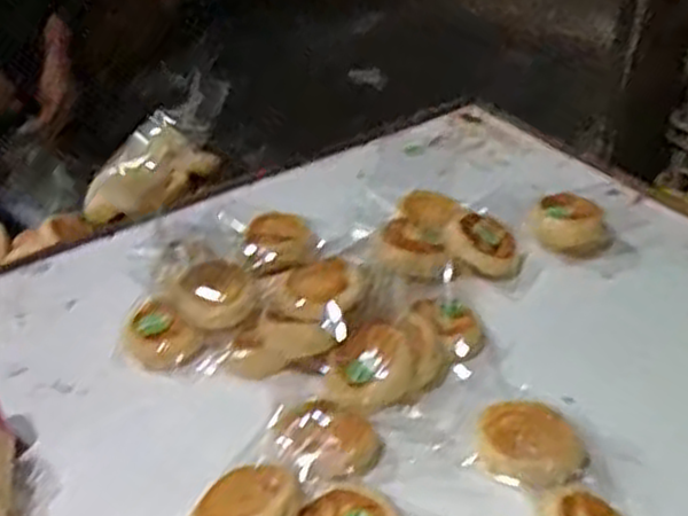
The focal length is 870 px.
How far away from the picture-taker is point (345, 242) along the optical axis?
1099mm

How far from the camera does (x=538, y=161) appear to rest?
143.9 cm

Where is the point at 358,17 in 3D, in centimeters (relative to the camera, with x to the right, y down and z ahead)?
(3.5, -64.6, 233.6)

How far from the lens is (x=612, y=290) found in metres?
1.139

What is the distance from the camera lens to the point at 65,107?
5.049ft

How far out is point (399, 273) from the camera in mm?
1026

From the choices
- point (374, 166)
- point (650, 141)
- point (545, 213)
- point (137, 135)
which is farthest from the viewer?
point (650, 141)

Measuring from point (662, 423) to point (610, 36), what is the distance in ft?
2.926

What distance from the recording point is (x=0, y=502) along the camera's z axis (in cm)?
77.0

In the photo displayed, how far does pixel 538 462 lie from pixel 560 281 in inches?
13.41

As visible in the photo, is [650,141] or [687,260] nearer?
[687,260]

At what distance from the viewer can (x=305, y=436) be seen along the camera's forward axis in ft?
2.806

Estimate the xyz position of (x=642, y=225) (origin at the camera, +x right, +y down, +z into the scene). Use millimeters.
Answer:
(416, -46, 1255)

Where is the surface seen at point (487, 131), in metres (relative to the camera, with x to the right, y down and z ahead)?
(0.242, -0.216, 1.500)

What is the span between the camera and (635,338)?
42.21 inches

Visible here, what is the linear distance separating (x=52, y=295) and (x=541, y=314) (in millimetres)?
614

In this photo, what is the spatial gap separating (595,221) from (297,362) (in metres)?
0.471

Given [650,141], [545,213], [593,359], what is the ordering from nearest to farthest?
[593,359] → [545,213] → [650,141]

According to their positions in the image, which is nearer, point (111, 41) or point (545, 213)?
point (545, 213)

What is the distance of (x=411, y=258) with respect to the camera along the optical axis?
1026 millimetres

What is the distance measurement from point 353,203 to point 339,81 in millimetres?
1065

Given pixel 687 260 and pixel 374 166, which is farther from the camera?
pixel 374 166

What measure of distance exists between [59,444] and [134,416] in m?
0.084
